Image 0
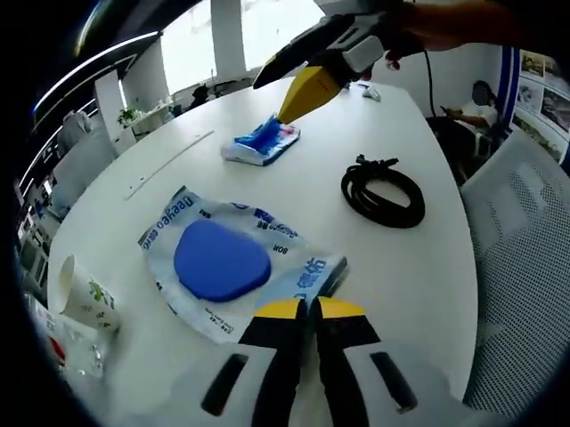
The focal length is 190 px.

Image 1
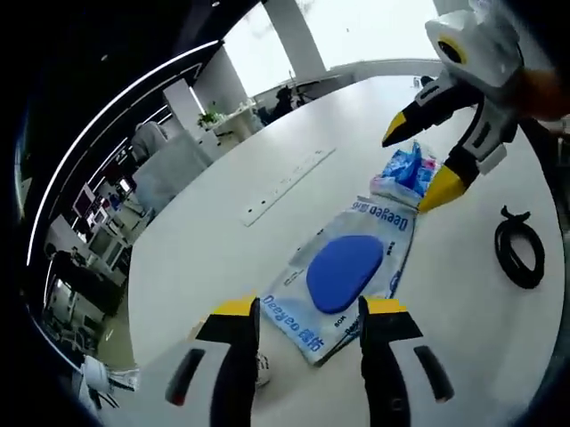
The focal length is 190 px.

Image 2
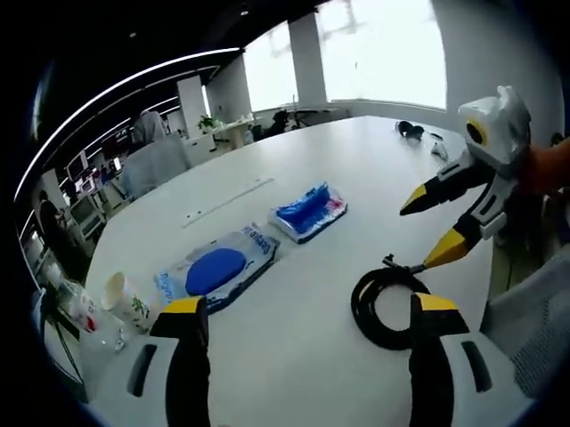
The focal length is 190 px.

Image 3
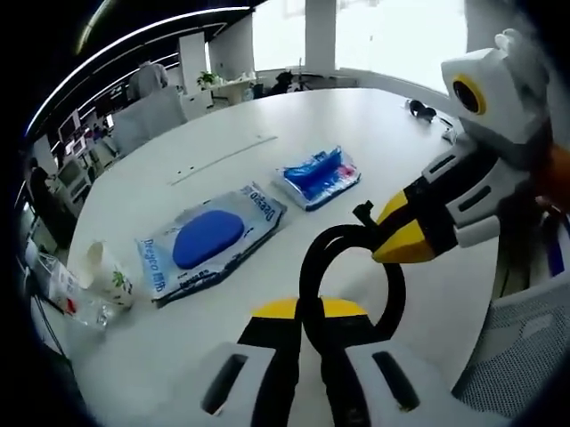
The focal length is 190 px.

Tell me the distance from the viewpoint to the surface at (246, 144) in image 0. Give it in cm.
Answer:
Maybe 27.4 centimeters.
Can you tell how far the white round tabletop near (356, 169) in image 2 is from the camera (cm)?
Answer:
Close to 52.4 centimeters.
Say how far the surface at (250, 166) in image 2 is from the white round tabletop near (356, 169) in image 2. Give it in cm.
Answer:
Looks like 38.5 centimeters.
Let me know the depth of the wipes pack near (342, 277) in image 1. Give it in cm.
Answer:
About 20.6 centimeters from the camera.
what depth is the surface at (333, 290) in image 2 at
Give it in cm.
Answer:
Its depth is about 22.9 centimeters.
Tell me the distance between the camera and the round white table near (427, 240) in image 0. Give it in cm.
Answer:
17.1 centimeters or so.
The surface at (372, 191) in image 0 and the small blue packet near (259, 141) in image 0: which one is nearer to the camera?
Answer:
The surface at (372, 191) in image 0 is in front.
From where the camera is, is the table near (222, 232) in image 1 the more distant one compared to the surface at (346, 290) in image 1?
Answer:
yes
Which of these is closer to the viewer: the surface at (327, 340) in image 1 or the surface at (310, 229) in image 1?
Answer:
That's the surface at (327, 340) in image 1.
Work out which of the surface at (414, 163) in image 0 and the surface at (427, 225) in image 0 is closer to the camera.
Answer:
Looks like the surface at (427, 225) in image 0.
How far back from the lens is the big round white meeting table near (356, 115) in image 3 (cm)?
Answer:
It's about 62.4 centimeters away.
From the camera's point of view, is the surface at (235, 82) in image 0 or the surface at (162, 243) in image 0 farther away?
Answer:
I think the surface at (235, 82) in image 0.
